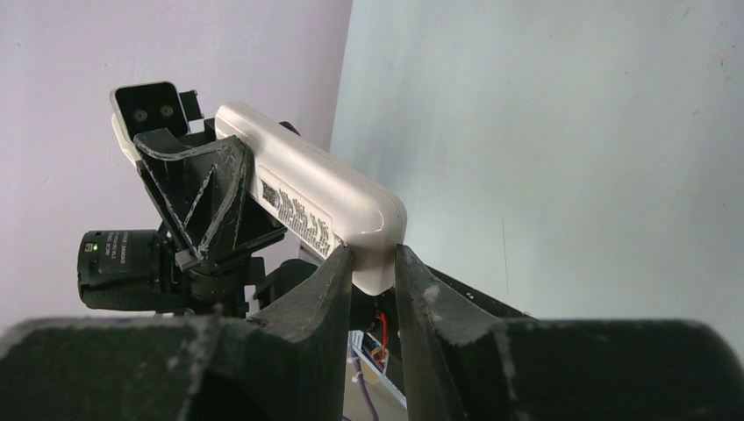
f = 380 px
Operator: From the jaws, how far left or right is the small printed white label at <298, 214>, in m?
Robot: 0.033 meters left, approximately.
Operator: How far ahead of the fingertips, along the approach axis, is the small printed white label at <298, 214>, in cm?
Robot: Close to 2.4 centimeters.
